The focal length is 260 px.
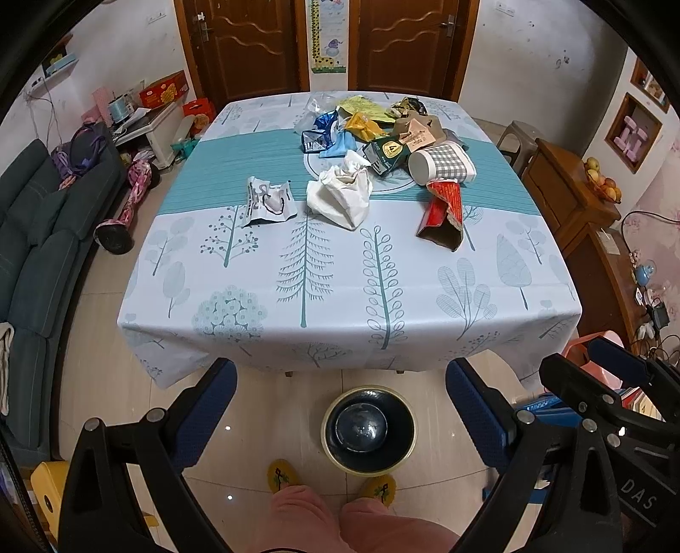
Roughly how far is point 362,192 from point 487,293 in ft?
0.703

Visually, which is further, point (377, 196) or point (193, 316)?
point (377, 196)

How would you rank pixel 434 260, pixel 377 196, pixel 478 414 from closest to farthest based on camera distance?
pixel 478 414, pixel 434 260, pixel 377 196

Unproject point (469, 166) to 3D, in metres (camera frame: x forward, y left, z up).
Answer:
(0.369, -0.221, 0.205)

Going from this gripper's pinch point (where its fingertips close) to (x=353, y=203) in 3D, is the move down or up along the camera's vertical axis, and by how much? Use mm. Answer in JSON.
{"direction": "up", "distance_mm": 143}

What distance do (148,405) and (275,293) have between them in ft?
3.189

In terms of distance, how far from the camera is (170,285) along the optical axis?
1.027 ft

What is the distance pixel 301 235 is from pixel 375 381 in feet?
2.258

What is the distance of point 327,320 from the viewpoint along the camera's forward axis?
29.1 centimetres

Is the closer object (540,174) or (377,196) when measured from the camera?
(377,196)

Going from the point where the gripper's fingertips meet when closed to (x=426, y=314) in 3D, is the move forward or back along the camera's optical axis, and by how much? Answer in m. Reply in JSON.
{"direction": "forward", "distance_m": 0.164}

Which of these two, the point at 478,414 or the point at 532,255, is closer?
the point at 478,414

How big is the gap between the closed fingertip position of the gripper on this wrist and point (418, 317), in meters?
0.187

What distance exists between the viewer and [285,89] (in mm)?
1690

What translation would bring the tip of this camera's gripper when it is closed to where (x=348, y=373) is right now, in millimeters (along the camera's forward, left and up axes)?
(763, -35, -270)

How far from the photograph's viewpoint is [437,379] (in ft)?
2.881

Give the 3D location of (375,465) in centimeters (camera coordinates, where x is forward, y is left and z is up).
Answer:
(61.9, -10.3, -50.8)

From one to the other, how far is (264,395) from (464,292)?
78.0 centimetres

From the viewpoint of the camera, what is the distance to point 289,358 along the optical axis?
1.210ft

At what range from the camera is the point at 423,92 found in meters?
1.727

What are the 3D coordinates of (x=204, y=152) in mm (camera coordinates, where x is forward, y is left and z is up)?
(478, 303, 305)

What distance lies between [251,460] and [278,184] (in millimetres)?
856

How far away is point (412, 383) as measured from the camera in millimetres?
874

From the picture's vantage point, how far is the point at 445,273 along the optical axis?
322 mm

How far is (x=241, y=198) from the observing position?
395 mm

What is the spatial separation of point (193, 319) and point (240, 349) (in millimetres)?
76

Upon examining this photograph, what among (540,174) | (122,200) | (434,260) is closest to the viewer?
(434,260)
